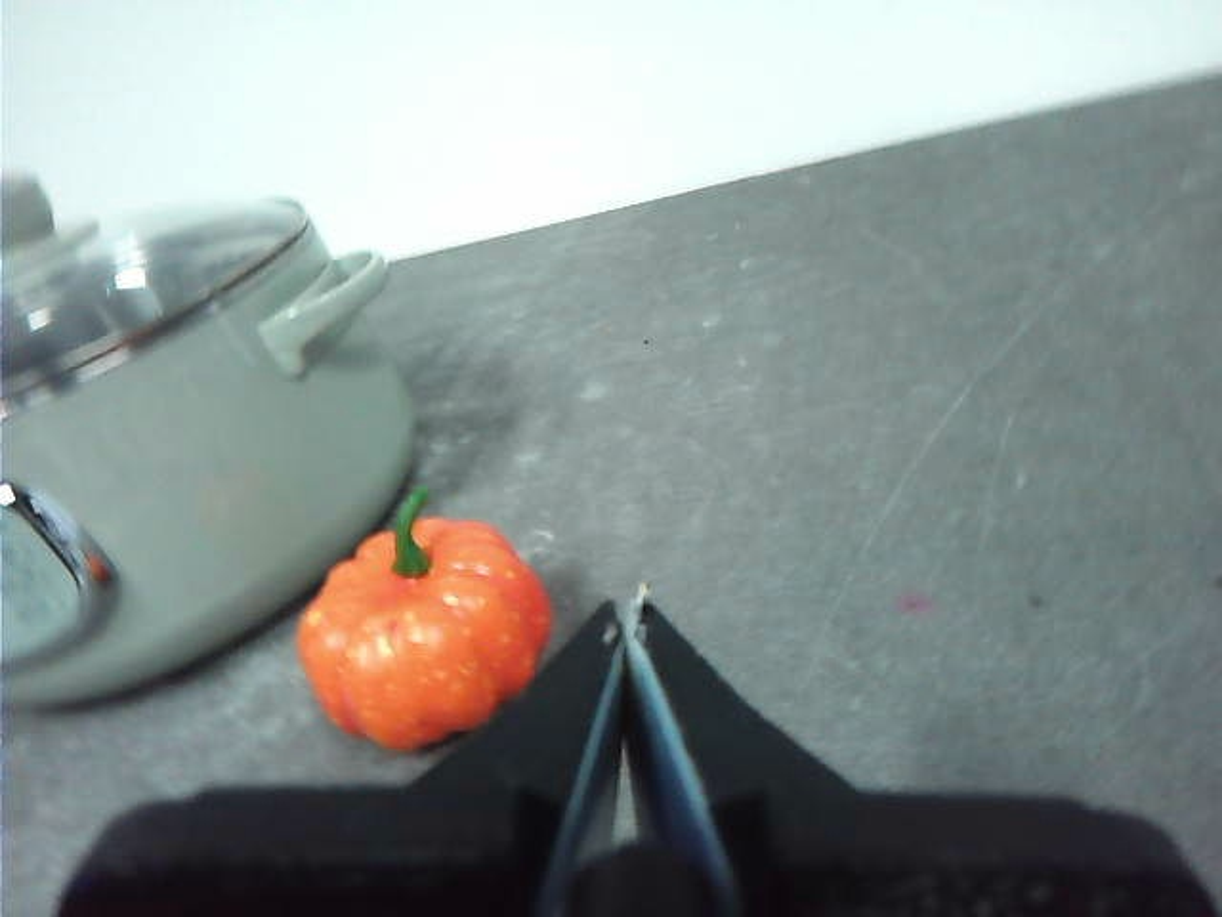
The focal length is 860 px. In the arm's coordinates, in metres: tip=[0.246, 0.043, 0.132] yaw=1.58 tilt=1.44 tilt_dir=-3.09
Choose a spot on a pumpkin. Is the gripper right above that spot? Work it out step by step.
Pumpkin: at (422, 640)
Going straight down, the gripper lands: below the image
Gap right in the image ≈ -0.087 m
Gap up in the image ≈ 0.106 m
Image right, in the arm's axes = (cos(yaw), sin(yaw)) = (cos(1.58), sin(1.58)) = (-0.009, 1.000)
Image up, in the arm's axes = (-sin(yaw), cos(yaw)) = (-1.000, -0.009)
Move = gap right × image right + gap up × image up = -0.087 × (-0.009, 1.000) + 0.106 × (-1.000, -0.009) = (-0.105, -0.088) m
Target = tip + move = (0.246, 0.043) + (-0.105, -0.088) = (0.141, -0.045) m
Distance to move = √((-0.105)² + (-0.088)²) = 0.137 m
Lined up (within 0.02 m)? 0.137 ≥ 0.02, so no
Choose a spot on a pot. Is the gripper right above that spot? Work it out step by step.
Pot: at (182, 478)
Going straight down, the gripper lands: below the image
Gap right in the image ≈ -0.180 m
Gap up in the image ≈ 0.175 m
Image right, in the arm's axes = (cos(yaw), sin(yaw)) = (cos(1.58), sin(1.58)) = (-0.009, 1.000)
Image up, in the arm's axes = (-sin(yaw), cos(yaw)) = (-1.000, -0.009)
Move = gap right × image right + gap up × image up = -0.180 × (-0.009, 1.000) + 0.175 × (-1.000, -0.009) = (-0.173, -0.182) m
Target = tip + move = (0.246, 0.043) + (-0.173, -0.182) = (0.073, -0.139) m
Distance to move = √((-0.173)² + (-0.182)²) = 0.251 m
Lined up (within 0.02 m)? 0.251 ≥ 0.02, so no
